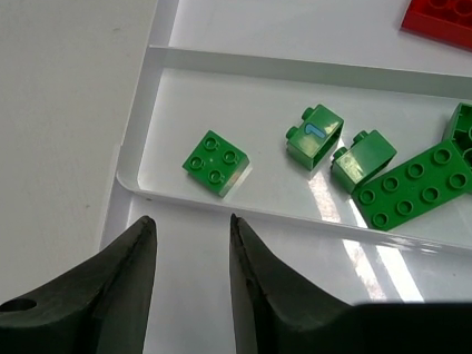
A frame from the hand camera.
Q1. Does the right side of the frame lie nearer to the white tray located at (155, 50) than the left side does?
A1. no

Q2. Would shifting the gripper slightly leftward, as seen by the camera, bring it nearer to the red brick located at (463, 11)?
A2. no

